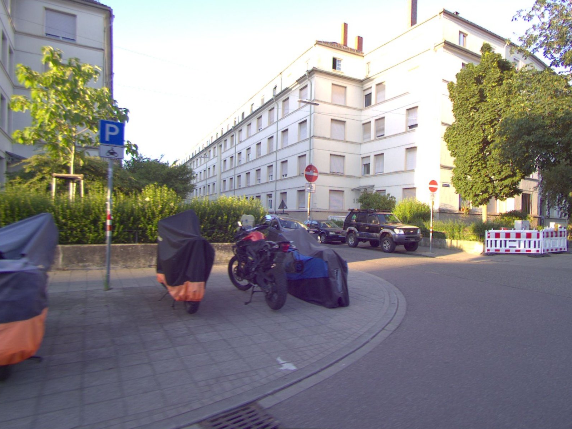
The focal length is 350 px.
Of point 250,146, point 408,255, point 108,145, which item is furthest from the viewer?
point 250,146

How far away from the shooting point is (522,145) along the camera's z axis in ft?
48.6

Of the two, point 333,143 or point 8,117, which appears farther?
point 333,143

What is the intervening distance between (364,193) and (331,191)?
5330 millimetres

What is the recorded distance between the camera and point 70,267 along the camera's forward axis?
8.24m

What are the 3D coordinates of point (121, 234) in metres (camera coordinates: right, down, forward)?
(-4.10, 0.48, 8.93)

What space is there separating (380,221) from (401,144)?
42.7 feet

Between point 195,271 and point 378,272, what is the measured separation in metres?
6.30

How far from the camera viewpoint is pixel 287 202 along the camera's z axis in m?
34.2

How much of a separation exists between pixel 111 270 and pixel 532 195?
112 ft

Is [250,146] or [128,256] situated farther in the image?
[250,146]

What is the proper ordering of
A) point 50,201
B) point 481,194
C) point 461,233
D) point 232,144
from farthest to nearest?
1. point 232,144
2. point 481,194
3. point 461,233
4. point 50,201

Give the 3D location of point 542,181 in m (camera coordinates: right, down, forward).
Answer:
(20.81, -2.60, 28.06)

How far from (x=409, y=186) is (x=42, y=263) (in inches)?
1046

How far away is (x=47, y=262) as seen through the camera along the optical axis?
419 cm

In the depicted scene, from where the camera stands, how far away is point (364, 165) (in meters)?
32.8

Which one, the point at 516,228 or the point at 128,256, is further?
the point at 516,228

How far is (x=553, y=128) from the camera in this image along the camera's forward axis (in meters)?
14.0

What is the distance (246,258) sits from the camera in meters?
6.34

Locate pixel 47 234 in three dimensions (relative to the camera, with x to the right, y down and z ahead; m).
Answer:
(-2.79, 0.22, 4.21)

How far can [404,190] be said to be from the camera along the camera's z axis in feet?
91.4

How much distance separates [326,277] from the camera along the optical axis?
19.2ft

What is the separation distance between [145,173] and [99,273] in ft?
42.0
